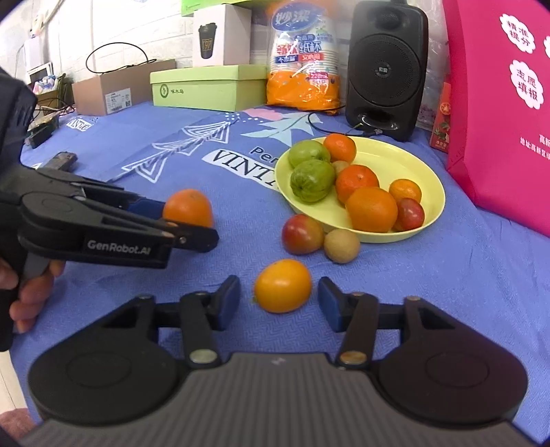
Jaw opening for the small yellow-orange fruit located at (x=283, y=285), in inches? 1.4 in.
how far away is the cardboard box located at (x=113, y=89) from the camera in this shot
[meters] 0.511 m.
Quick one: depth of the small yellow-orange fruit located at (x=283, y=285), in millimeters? 128 mm.
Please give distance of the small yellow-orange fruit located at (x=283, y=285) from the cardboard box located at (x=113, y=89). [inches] 27.3 in.
